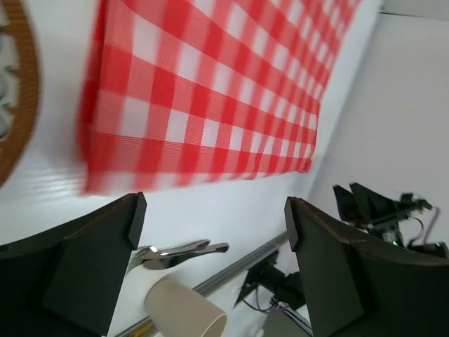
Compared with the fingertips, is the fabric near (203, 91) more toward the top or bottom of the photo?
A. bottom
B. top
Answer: B.
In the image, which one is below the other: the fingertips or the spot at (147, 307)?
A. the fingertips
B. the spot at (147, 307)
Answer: B.
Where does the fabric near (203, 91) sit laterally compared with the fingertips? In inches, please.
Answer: 0.8in to the left
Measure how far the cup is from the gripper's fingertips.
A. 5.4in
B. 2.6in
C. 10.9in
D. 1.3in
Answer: C.
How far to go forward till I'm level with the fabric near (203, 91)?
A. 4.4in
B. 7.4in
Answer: B.
